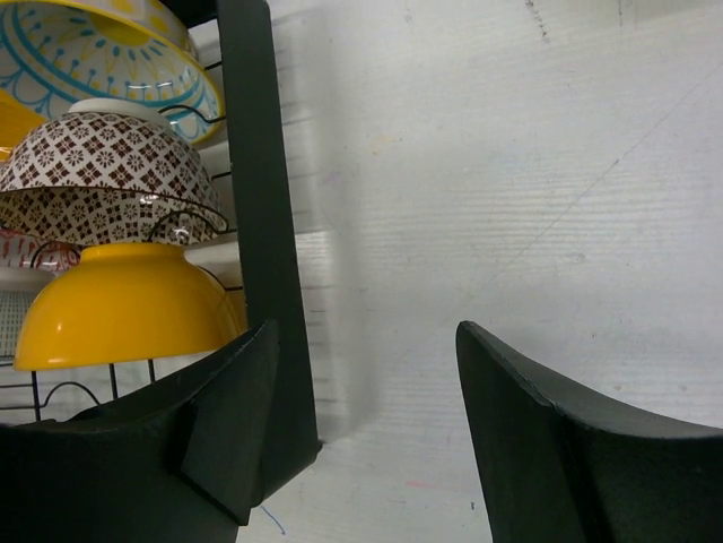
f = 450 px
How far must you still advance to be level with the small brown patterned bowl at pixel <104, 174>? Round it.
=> 8 cm
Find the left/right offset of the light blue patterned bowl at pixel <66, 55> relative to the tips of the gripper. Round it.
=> Left by 18 cm
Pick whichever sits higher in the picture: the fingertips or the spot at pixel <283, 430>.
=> The fingertips
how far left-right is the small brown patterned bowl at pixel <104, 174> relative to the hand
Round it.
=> Left by 12 cm
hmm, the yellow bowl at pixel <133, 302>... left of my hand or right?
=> Left
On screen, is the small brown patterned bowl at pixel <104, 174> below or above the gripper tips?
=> Above
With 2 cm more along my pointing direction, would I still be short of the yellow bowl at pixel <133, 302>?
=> Yes
